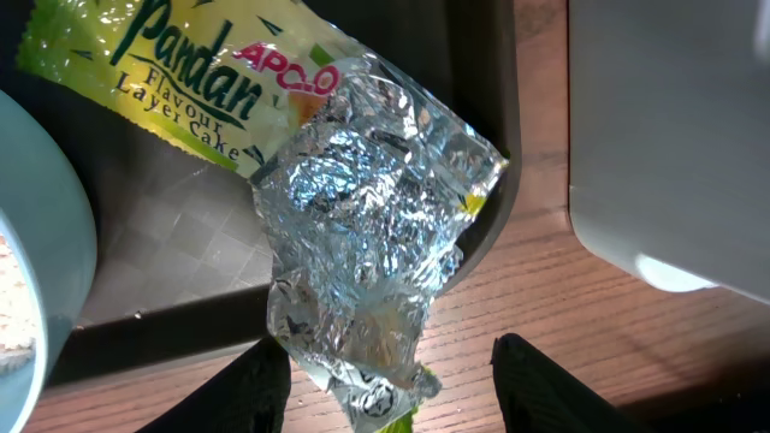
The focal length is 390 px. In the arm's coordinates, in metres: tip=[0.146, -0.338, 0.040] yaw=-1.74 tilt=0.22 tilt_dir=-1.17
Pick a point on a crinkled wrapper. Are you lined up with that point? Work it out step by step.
Crinkled wrapper: pixel (375, 184)
Spot straight below the gripper: (384, 355)
Offset right in the image ≈ 0.000 m
Offset up in the image ≈ 0.040 m
Image right, in the arm's axes = (cos(yaw), sin(yaw)) = (cos(-1.74), sin(-1.74)) = (-0.168, -0.986)
Image up, in the arm's axes = (-sin(yaw), cos(yaw)) = (0.986, -0.168)
Move = offset right * image right + offset up * image up = 0.000 * (-0.168, -0.986) + 0.040 * (0.986, -0.168) = (0.039, -0.007) m
Goal = tip + move = (0.146, -0.338) + (0.039, -0.007) = (0.185, -0.345) m
Length of the move = sqrt(0.039^2 + (-0.007)^2) = 0.040 m
Lined up (within 0.02 m)? 0.040 >= 0.02, so no
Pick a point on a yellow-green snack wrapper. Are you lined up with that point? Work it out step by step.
Yellow-green snack wrapper: pixel (214, 71)
Spot straight below the gripper: (384, 355)
Offset right in the image ≈ -0.039 m
Offset up in the image ≈ 0.065 m
Image right, in the arm's axes = (cos(yaw), sin(yaw)) = (cos(-1.74), sin(-1.74)) = (-0.168, -0.986)
Image up, in the arm's axes = (-sin(yaw), cos(yaw)) = (0.986, -0.168)
Move = offset right * image right + offset up * image up = -0.039 * (-0.168, -0.986) + 0.065 * (0.986, -0.168) = (0.071, 0.028) m
Goal = tip + move = (0.146, -0.338) + (0.071, 0.028) = (0.217, -0.310) m
Length of the move = sqrt(0.071^2 + 0.028^2) = 0.076 m
Lined up (within 0.02 m)? 0.076 >= 0.02, so no
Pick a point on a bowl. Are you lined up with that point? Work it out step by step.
Bowl: pixel (46, 218)
Spot straight below the gripper: (384, 355)
Offset right in the image ≈ -0.073 m
Offset up in the image ≈ 0.034 m
Image right, in the arm's axes = (cos(yaw), sin(yaw)) = (cos(-1.74), sin(-1.74)) = (-0.168, -0.986)
Image up, in the arm's axes = (-sin(yaw), cos(yaw)) = (0.986, -0.168)
Move = offset right * image right + offset up * image up = -0.073 * (-0.168, -0.986) + 0.034 * (0.986, -0.168) = (0.046, 0.066) m
Goal = tip + move = (0.146, -0.338) + (0.046, 0.066) = (0.192, -0.272) m
Length of the move = sqrt(0.046^2 + 0.066^2) = 0.080 m
Lined up (within 0.02 m)? 0.080 >= 0.02, so no
